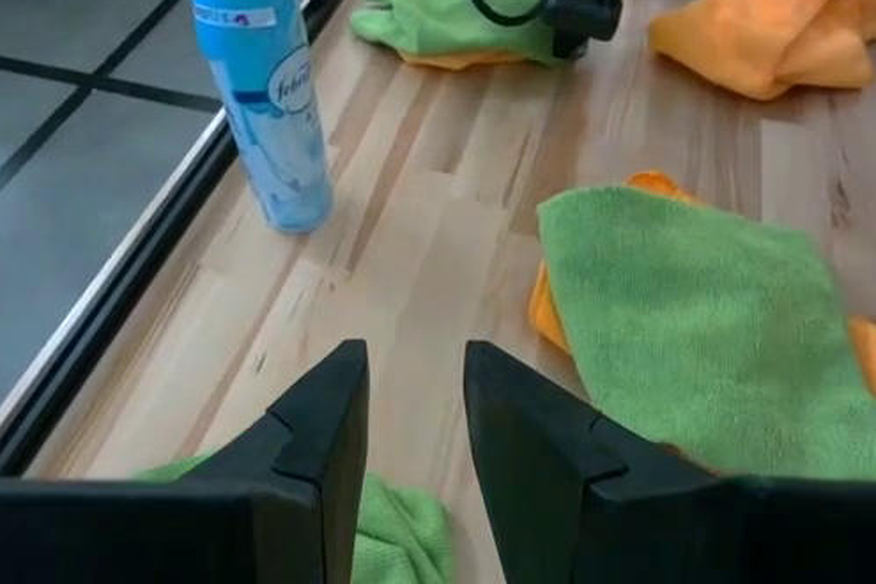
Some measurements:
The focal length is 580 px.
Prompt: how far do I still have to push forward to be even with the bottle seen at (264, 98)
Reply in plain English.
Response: Only counting the approach direction, the bottle seen at (264, 98) is forward of the fingertip plane by 25.2 centimeters.

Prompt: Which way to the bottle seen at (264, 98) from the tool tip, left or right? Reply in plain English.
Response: Compared with the jaws, the bottle seen at (264, 98) is off to the left.

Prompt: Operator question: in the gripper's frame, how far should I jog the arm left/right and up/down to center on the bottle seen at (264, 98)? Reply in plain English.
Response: To center the bottle seen at (264, 98) on the tool axis, the gripper moves 7.3 centimeters left and 3.6 centimeters up.

